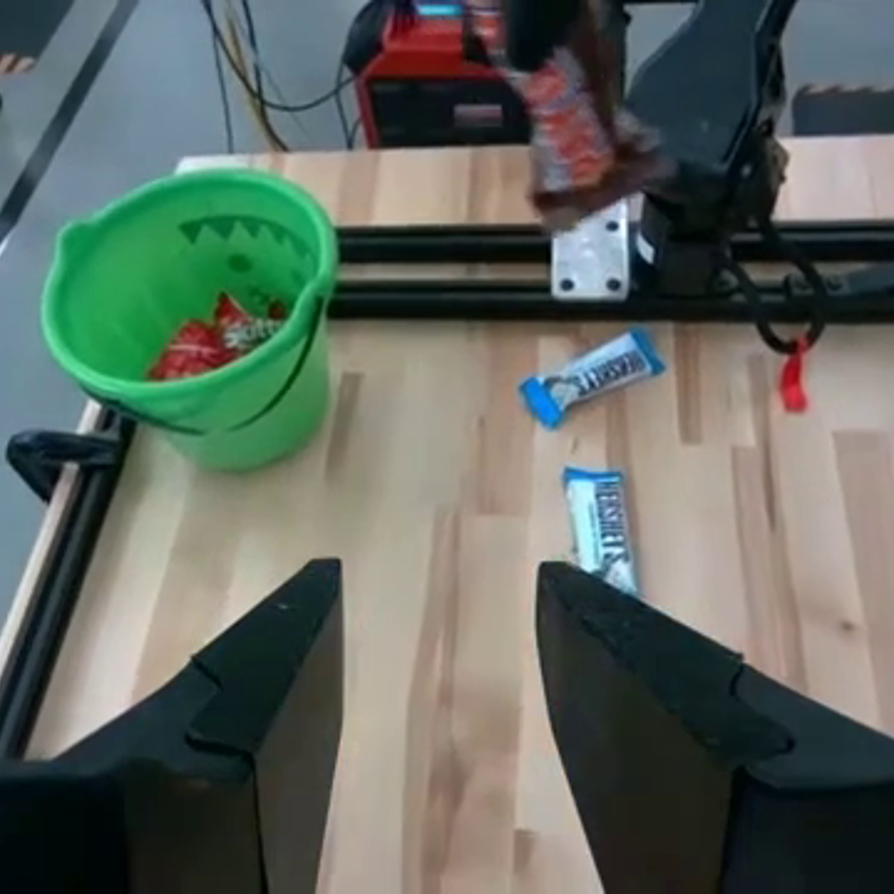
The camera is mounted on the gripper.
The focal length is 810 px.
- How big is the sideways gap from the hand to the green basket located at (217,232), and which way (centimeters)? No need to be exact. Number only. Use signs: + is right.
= -11
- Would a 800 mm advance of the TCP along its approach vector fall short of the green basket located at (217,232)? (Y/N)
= N.
